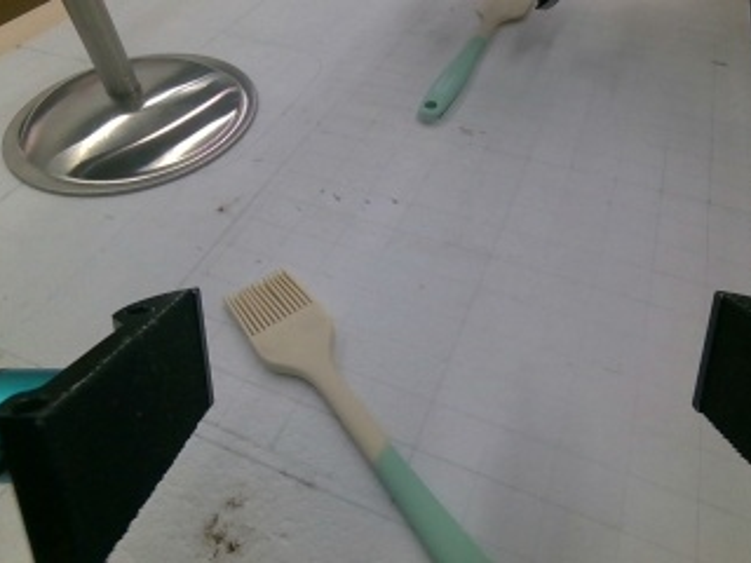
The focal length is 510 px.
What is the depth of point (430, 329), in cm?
21.4
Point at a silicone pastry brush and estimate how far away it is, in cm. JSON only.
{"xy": [285, 322], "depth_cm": 21.1}
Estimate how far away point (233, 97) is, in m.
0.32
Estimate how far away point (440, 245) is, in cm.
24.4
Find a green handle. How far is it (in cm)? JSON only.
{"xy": [447, 540], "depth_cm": 16.1}
